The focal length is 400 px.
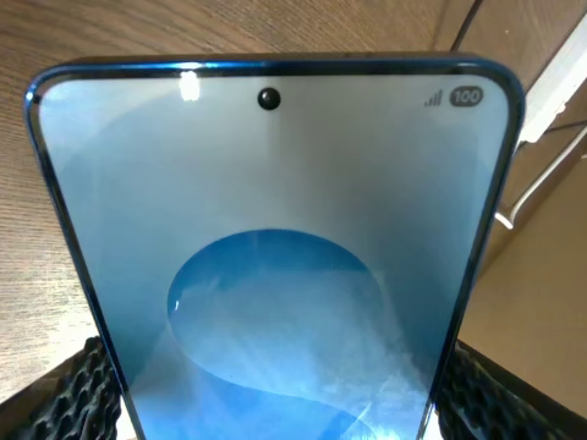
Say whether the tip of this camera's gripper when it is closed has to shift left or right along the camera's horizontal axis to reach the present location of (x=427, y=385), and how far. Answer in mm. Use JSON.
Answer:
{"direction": "right", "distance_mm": 34}

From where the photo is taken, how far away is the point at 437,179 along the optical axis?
7.1 cm

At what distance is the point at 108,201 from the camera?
0.074m

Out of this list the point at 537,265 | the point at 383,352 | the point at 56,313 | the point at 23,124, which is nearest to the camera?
the point at 383,352

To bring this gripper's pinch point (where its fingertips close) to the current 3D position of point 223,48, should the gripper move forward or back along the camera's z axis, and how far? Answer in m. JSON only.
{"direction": "forward", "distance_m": 0.089}

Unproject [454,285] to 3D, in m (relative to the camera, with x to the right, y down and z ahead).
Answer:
(0.032, 0.013, 0.080)

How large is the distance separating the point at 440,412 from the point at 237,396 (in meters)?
0.048

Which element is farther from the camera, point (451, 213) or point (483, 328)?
point (483, 328)

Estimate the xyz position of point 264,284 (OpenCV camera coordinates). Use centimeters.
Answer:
(-0.6, 1.3, 8.1)

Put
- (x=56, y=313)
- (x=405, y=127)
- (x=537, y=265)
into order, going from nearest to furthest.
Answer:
(x=405, y=127) → (x=56, y=313) → (x=537, y=265)

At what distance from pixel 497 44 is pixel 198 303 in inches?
13.86

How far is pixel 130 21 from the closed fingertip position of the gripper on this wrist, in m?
0.139

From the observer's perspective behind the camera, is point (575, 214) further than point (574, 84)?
Yes

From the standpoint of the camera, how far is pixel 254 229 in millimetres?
76

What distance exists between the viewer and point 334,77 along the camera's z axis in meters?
0.064

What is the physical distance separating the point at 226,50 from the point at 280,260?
5.56 inches

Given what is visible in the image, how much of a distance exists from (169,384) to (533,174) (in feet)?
2.176

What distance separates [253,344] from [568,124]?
0.649 meters

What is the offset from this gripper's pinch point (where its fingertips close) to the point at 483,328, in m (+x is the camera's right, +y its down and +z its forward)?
(0.394, 0.189, 0.728)

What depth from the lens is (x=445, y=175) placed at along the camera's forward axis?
0.071m

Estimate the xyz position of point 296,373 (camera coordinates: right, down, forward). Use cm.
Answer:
(0.1, 3.5, 9.0)

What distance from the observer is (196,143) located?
2.72 inches

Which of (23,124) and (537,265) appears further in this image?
(537,265)

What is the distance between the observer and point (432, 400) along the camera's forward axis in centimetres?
9.3

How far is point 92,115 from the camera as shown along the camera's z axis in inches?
2.64

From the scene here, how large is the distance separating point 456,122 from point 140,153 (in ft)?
0.180

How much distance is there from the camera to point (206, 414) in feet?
0.313
